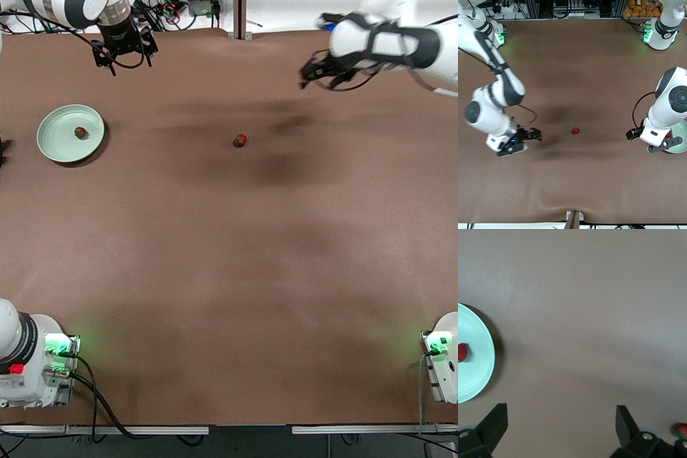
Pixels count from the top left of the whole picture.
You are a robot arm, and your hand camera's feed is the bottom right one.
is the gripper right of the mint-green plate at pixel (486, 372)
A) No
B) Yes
B
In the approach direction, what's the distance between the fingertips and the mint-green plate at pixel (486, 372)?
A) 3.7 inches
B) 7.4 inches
B
